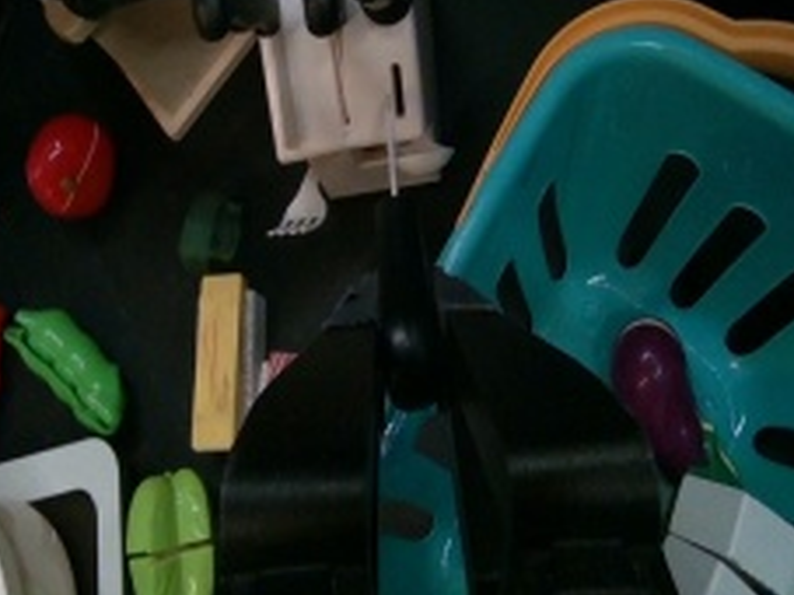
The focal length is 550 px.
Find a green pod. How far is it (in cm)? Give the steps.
Location: (54, 365)
Endpoints: (16, 312), (120, 416)
Span in the image = √((120 − 16)² + (416 − 312)²) = 147 px
Real span ≈ 8.7 cm
Depth = focal length × real span / span in the image = 550 × 8.7 / 147 = 32.6 cm
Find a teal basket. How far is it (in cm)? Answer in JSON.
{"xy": [666, 243], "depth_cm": 27.6}
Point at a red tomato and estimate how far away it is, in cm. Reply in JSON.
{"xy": [71, 166], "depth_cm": 34.7}
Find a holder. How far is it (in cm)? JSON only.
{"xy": [344, 85], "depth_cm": 23.9}
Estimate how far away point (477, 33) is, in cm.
34.7
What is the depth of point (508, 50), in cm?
33.9
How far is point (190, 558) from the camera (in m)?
0.29
